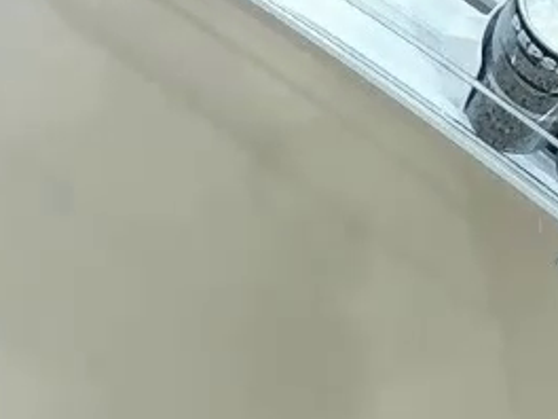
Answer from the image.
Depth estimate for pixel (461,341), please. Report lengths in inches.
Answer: ~13.8 inches
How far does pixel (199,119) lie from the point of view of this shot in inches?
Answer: ~14.9 inches
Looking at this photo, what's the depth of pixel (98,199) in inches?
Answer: ~14.7 inches
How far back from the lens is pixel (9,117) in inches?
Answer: ~15.2 inches
